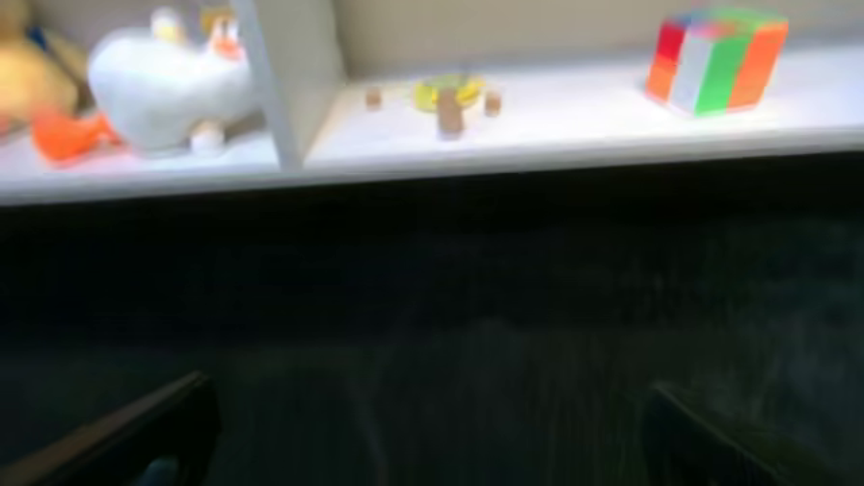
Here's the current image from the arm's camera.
How far should the end effector advance along its axis to be level with the colour cube at (721, 42) in centimeters? Answer in JSON.
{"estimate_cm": 21.4}

What horizontal-and-vertical displacement aligns the gripper with the colour cube at (721, 42) in centimeters? Answer in JSON. Count right and up as positive.
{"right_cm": 16.7, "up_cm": 5.8}

